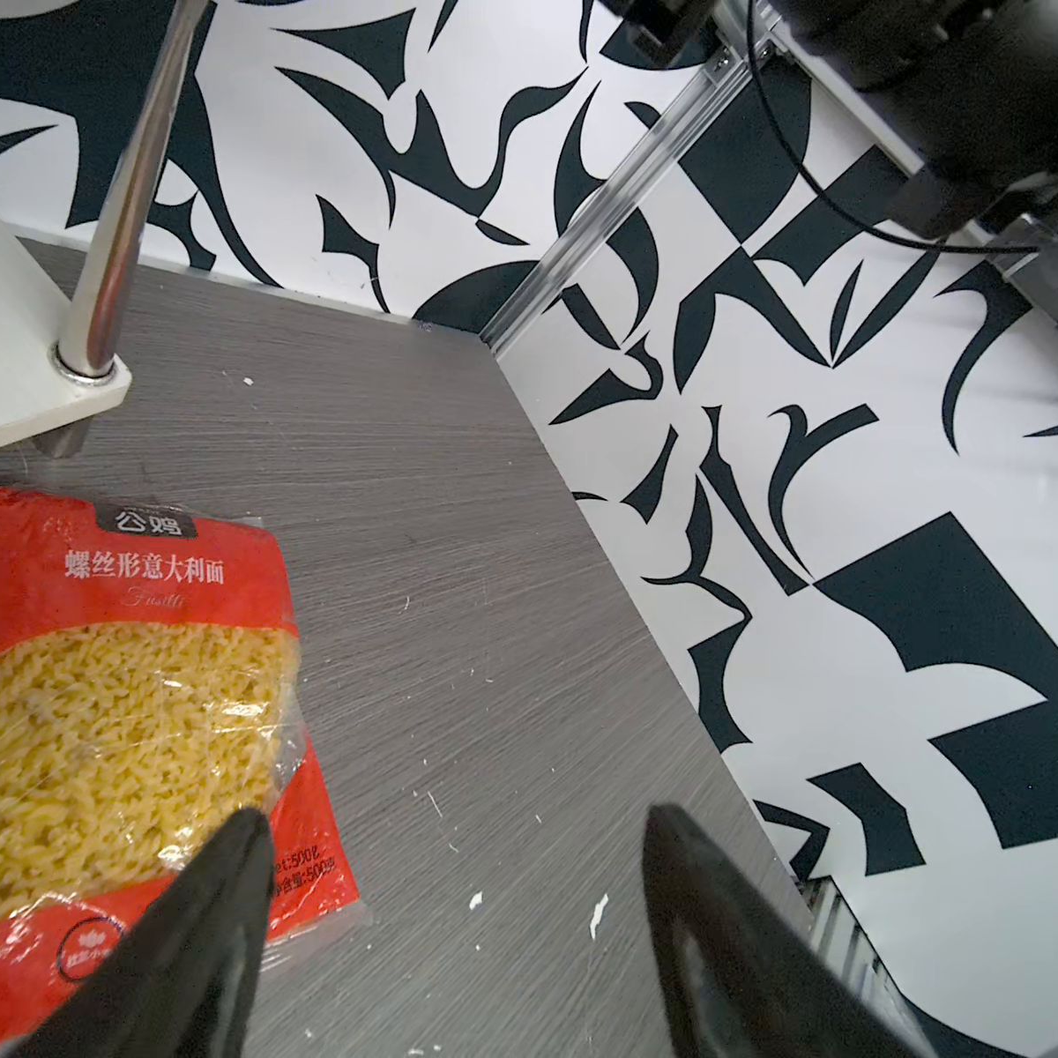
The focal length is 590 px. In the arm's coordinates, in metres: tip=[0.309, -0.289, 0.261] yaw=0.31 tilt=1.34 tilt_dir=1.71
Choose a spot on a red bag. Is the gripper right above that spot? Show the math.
Red bag: pixel (111, 721)
Where the gripper would land: (66, 1036)
Offset right in the image ≈ -0.033 m, ignoring height (the point only appears right of the landing spot because of the viewpoint)
Offset up in the image ≈ 0.094 m
Image right, in the arm's axes = (cos(yaw), sin(yaw)) = (cos(0.31), sin(0.31)) = (0.952, 0.305)
Image up, in the arm's axes = (-sin(yaw), cos(yaw)) = (-0.305, 0.952)
Move = offset right × image right + offset up × image up = -0.033 × (0.952, 0.305) + 0.094 × (-0.305, 0.952) = (-0.060, 0.079) m
Goal = tip + move = (0.309, -0.289) + (-0.060, 0.079) = (0.249, -0.210) m
Length of the move = √((-0.060)² + 0.079²) = 0.099 m
Lined up (within 0.02 m)? 0.099 ≥ 0.02, so no
